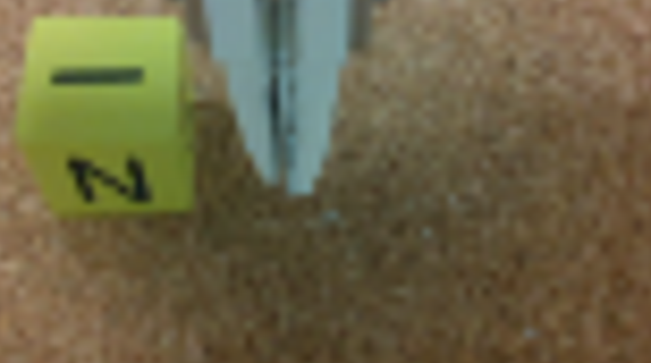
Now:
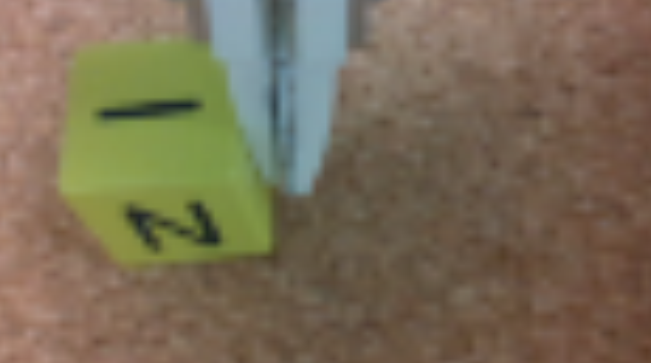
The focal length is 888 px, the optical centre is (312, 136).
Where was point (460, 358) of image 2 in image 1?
[23, 250]
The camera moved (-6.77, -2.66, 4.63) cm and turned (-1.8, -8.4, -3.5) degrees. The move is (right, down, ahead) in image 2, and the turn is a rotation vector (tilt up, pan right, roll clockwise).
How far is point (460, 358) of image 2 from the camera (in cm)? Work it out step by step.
Same point in image 1: (23, 250)
Lens distortion: small
Corrected for the turn = (23, 250) rotated by (1.8, 8.4, 3.5) degrees = (157, 205)
Shift in x = 157 - 460 = -303 px
Pixels from centre = 157 - 312 = -155 px
Depth = (focal length × move right - pixels from centre × move ahead) / shift = (888 × (-6.77) - (-155) × 4.63) / (-303) = (-6011.76 - (-717.65)) / (-303) = -5294.11 / (-303) = 17.5 cm
